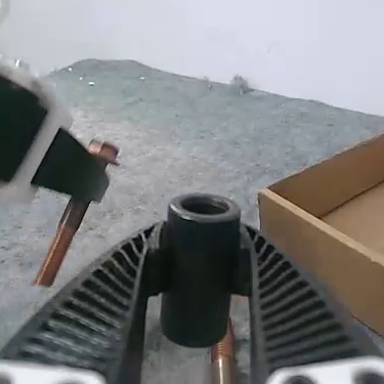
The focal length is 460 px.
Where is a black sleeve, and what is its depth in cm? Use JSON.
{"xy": [201, 274], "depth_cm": 11.6}
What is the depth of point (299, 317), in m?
0.087
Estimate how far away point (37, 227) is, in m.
0.302
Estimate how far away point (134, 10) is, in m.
0.646
